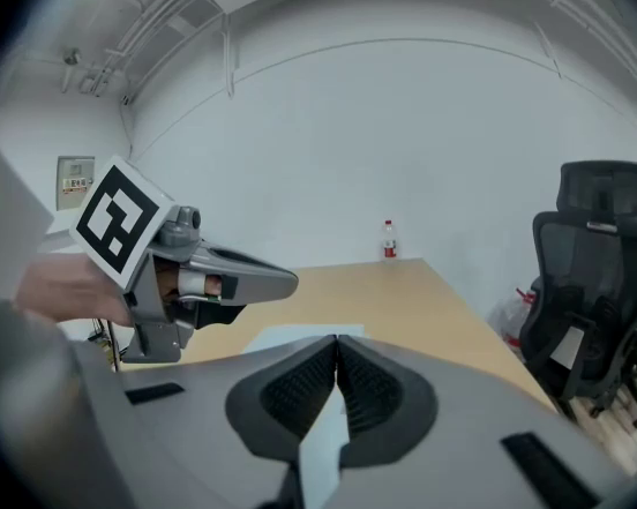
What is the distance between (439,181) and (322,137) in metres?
0.693

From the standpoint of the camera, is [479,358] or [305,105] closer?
[479,358]

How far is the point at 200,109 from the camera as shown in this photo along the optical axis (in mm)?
999

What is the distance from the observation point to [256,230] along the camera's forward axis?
1.109 metres

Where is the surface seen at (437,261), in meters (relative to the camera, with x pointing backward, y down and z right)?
(-0.873, 0.046, 0.690)

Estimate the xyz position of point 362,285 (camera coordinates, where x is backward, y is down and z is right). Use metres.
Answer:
(-0.701, 0.131, 0.183)

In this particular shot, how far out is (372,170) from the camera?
0.845 meters

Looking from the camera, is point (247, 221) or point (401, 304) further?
point (247, 221)

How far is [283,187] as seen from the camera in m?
0.993

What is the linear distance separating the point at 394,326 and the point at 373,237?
60.5cm

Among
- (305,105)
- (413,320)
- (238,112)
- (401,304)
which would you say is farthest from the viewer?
(238,112)

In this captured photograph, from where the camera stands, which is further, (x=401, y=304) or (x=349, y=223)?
(x=349, y=223)

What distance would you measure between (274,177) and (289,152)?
0.169 m

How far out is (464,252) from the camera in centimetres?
81.4

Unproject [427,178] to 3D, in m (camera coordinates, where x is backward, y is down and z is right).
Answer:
(-0.776, -0.411, 0.579)

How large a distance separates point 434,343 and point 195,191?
1624 mm

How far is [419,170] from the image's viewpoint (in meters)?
0.777

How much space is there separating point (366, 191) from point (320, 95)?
64.4 cm

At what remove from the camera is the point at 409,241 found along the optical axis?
89.2cm

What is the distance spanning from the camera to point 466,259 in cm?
81.8

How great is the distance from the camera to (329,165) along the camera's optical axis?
895mm

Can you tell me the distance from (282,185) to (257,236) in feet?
1.187

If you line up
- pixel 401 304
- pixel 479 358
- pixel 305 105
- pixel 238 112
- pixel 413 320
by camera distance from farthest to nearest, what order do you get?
pixel 238 112, pixel 305 105, pixel 401 304, pixel 413 320, pixel 479 358
